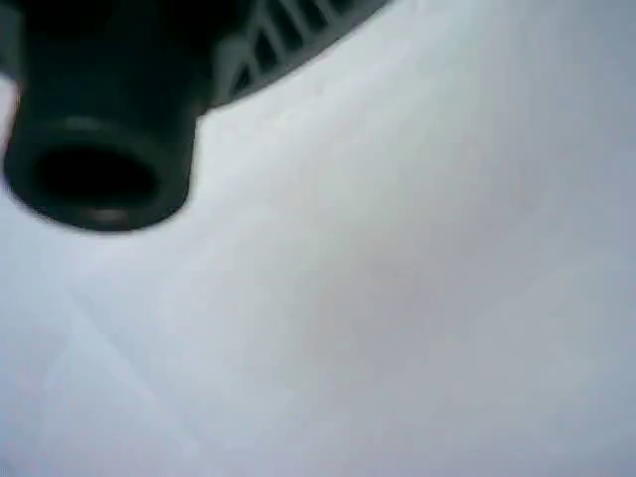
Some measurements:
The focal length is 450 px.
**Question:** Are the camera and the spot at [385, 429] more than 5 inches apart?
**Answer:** Yes.

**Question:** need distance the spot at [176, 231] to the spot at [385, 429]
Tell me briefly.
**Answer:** Straight line: 7.2 inches.

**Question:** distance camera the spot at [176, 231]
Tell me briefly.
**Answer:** Roughly 11.3 inches from the viewpoint.

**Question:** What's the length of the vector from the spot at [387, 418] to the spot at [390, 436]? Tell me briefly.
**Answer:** Looks like 0.4 inches.

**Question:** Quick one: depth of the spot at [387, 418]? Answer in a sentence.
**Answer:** The spot at [387, 418] sits about 11.3 inches away.

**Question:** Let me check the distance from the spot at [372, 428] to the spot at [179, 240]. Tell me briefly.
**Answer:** roughly 6.7 inches

